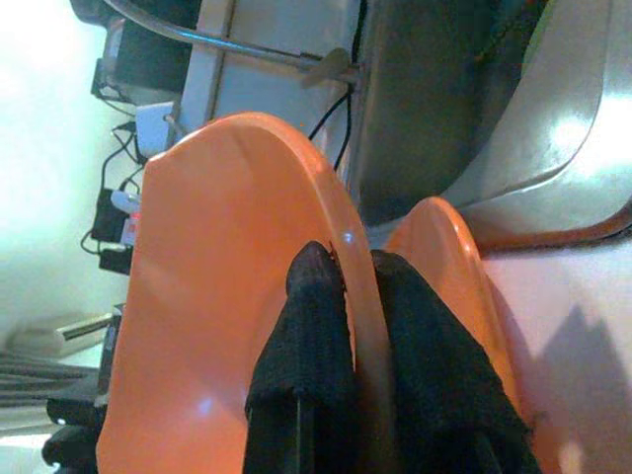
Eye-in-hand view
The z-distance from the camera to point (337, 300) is 72 mm.
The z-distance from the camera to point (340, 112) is 570 mm.
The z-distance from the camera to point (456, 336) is 66 mm.
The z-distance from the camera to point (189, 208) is 176 mm.
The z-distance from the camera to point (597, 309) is 92 mm.
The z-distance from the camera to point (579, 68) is 108 mm.
